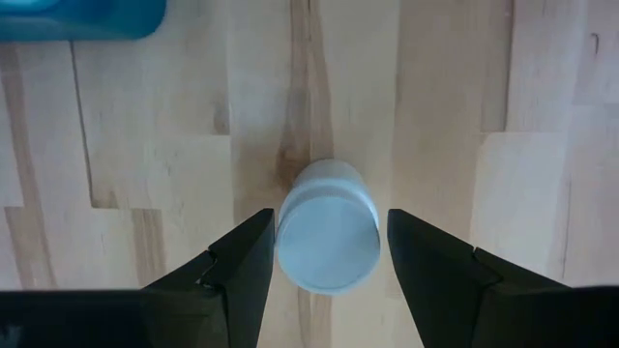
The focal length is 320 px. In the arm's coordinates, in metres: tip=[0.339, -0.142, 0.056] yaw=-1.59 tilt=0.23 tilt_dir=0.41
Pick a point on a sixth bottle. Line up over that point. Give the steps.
Sixth bottle: pixel (327, 225)
Going straight down, the gripper lands at: (338, 226)
Gap right in the picture ≈ -0.004 m
Gap up in the picture ≈ 0.002 m
Picture right, in the arm's axes = (cos(yaw), sin(yaw)) = (cos(-1.59), sin(-1.59)) = (-0.019, -1.000)
Picture up, in the arm's axes = (-sin(yaw), cos(yaw)) = (1.000, -0.019)
Move = gap right * picture right + gap up * picture up = -0.004 * (-0.019, -1.000) + 0.002 * (1.000, -0.019) = (0.002, 0.004) m
Target = tip + move = (0.339, -0.142) + (0.002, 0.004) = (0.341, -0.138) m
Length of the move = sqrt(0.002^2 + 0.004^2) = 0.004 m
Lined up before the move (within 0.02 m)? 0.004 < 0.02, so yes
